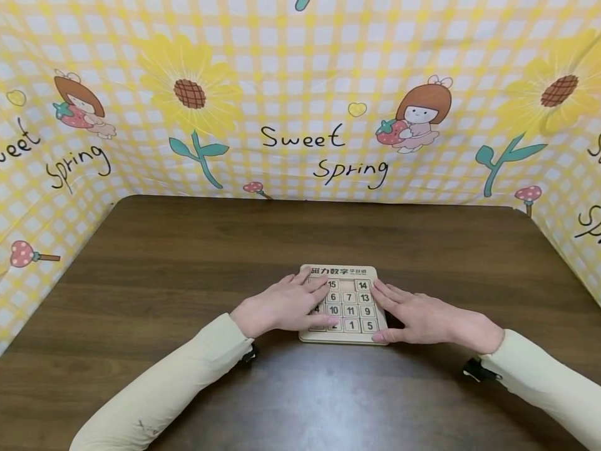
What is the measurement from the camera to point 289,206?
76.9 cm

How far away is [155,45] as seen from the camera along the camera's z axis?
462 millimetres

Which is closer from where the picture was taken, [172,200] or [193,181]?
[193,181]

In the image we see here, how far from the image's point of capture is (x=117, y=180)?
74.8cm

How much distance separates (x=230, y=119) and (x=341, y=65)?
21.6 centimetres

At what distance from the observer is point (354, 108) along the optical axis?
539mm

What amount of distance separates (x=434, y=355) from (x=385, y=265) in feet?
0.635

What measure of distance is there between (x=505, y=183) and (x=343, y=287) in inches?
18.37

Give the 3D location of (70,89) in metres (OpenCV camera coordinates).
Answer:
(-0.417, -0.274, 0.533)

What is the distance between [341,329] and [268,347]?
0.406 ft

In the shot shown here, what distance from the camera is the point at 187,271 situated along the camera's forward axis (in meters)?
0.593

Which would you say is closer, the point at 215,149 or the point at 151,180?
the point at 215,149

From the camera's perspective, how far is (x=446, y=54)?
0.484m

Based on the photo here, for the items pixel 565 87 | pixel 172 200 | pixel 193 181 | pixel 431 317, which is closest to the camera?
pixel 431 317

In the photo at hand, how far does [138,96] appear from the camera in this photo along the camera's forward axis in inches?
21.48

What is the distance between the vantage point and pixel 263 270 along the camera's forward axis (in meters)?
0.603

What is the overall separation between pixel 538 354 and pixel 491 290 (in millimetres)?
217

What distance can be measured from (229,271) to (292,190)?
0.258m

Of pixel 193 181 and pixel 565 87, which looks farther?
pixel 193 181

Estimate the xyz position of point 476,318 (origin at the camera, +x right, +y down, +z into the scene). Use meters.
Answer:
(0.234, 0.138, 0.419)

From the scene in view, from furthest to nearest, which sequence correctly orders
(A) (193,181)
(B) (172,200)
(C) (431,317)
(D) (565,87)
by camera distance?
(B) (172,200), (A) (193,181), (D) (565,87), (C) (431,317)

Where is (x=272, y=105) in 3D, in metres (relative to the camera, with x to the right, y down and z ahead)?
(-0.049, -0.231, 0.528)

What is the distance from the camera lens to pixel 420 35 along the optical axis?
1.511ft
